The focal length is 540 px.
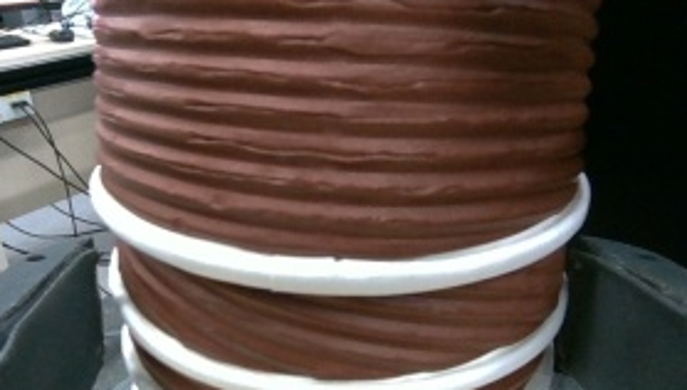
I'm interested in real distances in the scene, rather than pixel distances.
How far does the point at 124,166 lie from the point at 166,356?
0.02 metres

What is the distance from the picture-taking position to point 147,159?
0.190 feet

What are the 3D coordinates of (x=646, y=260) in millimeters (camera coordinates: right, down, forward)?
(45, 10, 84)

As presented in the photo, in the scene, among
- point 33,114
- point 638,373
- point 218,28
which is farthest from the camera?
point 33,114

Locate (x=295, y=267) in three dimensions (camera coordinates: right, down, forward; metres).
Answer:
(-0.005, 0.007, 0.054)

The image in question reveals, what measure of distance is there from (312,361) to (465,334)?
18 millimetres

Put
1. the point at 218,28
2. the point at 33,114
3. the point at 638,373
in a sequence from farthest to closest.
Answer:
the point at 33,114, the point at 638,373, the point at 218,28

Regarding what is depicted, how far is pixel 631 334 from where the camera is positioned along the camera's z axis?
79mm

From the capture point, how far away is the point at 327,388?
0.195ft

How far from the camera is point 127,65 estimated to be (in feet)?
0.19

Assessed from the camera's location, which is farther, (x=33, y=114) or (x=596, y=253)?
(x=33, y=114)

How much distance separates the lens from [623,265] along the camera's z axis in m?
0.08

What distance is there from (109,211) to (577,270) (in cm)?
7.1

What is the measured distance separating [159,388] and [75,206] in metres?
1.66

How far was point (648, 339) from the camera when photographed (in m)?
0.08

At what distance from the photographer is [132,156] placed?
60 mm

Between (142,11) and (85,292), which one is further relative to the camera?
(85,292)

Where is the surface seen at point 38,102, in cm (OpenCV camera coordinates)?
(-78.7, -24.1, 132.0)

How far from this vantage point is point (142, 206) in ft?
0.20

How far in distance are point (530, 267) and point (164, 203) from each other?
43 millimetres

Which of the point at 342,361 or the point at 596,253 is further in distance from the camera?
the point at 596,253

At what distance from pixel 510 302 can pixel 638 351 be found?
0.087 ft

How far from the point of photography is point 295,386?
0.194ft
